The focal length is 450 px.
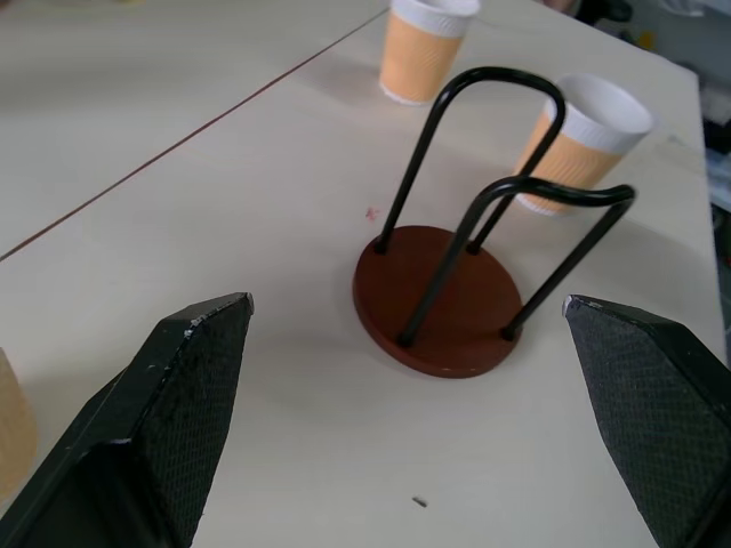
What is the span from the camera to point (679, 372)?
0.068m

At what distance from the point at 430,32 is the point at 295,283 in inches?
9.02

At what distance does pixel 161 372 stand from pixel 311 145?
0.292m

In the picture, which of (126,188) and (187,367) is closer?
(187,367)

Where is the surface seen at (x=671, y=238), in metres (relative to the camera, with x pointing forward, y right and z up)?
(0.381, 0.263, 0.031)

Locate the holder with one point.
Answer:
(451,296)

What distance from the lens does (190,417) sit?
6.9cm

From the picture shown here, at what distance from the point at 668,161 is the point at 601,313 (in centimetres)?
47.8

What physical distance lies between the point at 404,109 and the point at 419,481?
12.05 inches

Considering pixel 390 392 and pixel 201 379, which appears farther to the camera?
pixel 390 392

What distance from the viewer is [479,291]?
276 millimetres

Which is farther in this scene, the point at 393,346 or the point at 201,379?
the point at 393,346

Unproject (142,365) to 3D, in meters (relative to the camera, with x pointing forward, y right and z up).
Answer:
(0.067, -0.033, -0.014)

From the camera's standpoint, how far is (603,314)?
0.294ft

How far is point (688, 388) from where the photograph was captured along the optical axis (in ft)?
0.218

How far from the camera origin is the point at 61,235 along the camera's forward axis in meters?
0.239

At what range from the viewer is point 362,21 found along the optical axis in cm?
48.0

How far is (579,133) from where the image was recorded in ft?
0.978
